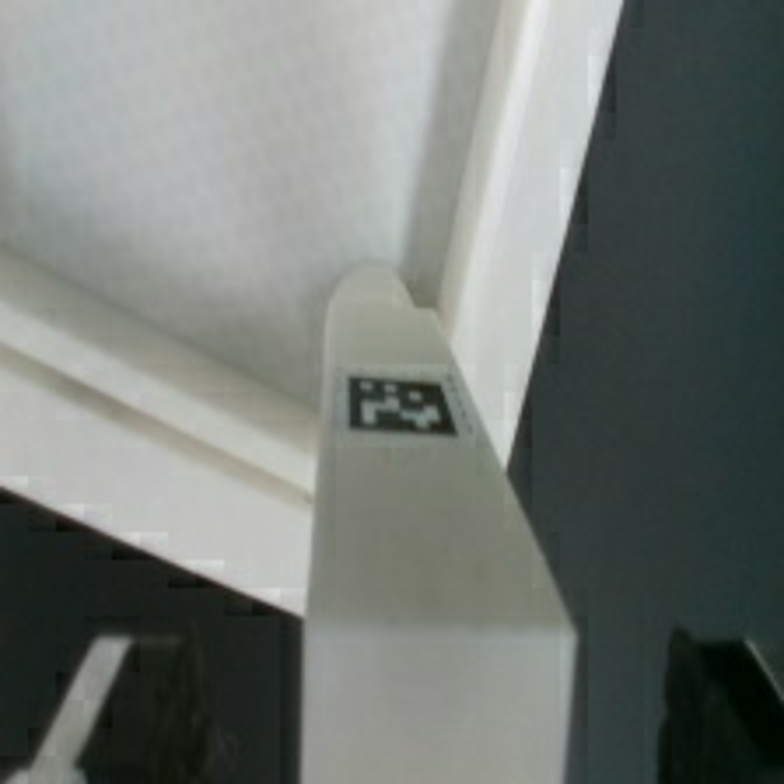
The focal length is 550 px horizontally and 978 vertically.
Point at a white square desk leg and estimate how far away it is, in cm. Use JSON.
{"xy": [439, 635], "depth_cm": 6.5}
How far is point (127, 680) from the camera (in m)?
0.07
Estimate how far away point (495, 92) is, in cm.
16.7
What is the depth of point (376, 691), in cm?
6.5
